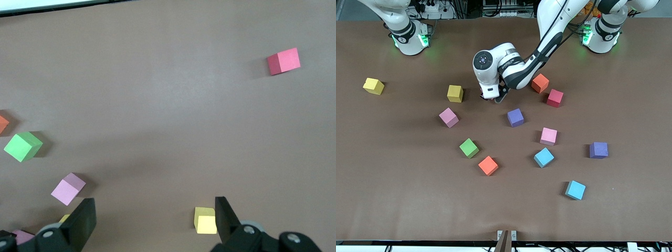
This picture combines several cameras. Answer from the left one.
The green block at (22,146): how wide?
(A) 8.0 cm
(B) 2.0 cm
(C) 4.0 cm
A
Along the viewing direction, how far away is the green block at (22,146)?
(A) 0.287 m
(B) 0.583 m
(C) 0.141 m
B
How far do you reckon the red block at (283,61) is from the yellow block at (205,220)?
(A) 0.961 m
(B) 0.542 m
B
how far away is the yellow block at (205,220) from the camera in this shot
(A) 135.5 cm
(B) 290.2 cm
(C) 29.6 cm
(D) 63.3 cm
D
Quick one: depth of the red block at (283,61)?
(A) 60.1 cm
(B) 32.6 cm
A
